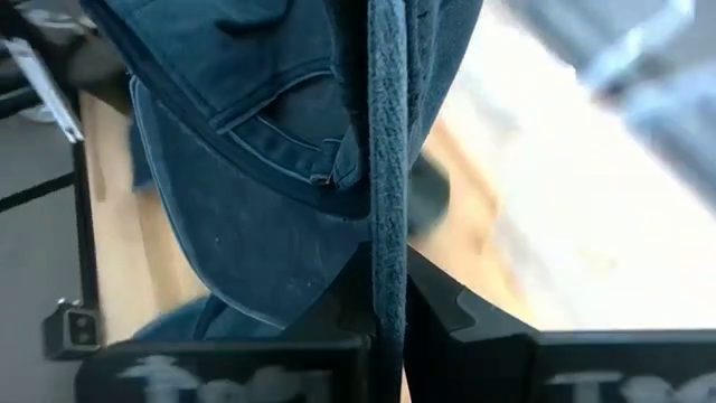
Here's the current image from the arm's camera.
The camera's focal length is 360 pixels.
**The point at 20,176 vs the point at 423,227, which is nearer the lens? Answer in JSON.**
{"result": "point at 423,227"}

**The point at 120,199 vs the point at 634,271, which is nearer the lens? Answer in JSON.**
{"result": "point at 634,271"}

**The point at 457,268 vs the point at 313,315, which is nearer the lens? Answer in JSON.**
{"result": "point at 313,315"}

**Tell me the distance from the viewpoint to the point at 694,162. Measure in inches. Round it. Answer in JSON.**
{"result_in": 18}

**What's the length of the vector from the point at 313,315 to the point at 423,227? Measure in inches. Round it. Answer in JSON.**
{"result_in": 16}

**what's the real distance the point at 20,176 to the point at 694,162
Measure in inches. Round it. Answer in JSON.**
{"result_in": 36}

